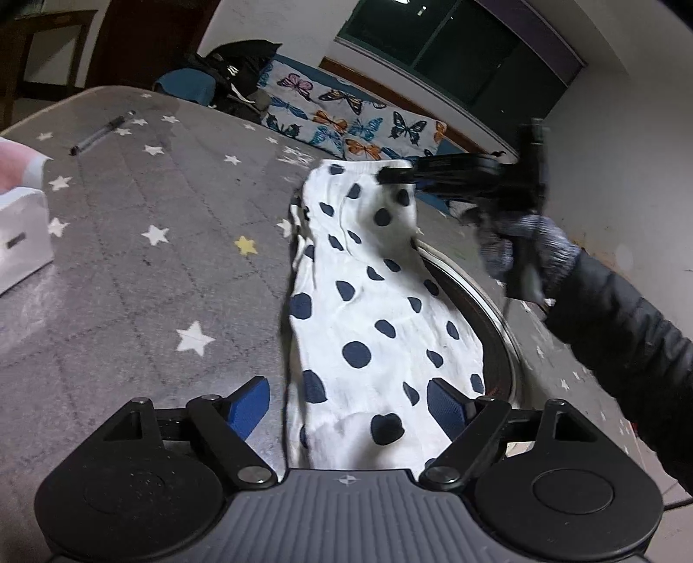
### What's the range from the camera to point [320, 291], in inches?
10 in.

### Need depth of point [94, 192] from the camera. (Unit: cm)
20 cm.

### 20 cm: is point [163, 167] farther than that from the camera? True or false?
True.

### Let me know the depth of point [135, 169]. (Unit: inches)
10 in.

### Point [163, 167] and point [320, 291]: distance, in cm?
22 cm.

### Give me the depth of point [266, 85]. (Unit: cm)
142 cm.

